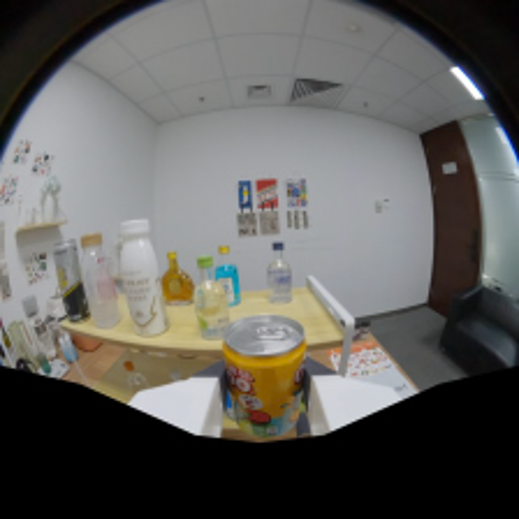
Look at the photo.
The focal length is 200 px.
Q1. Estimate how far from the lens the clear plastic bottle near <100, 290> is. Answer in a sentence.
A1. The estimated depth of the clear plastic bottle near <100, 290> from the camera is 0.222 meters.

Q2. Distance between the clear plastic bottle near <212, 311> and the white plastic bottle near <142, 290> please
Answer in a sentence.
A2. Measured point to point, the clear plastic bottle near <212, 311> and the white plastic bottle near <142, 290> are 0.089 meters apart.

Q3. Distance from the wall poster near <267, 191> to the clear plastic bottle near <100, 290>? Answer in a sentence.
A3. The 3D distance between the clear plastic bottle near <100, 290> and the wall poster near <267, 191> comes to 1.892 meters.

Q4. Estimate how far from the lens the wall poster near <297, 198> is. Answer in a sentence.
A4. From the viewpoint of this photo, the wall poster near <297, 198> is 1.945 meters away.

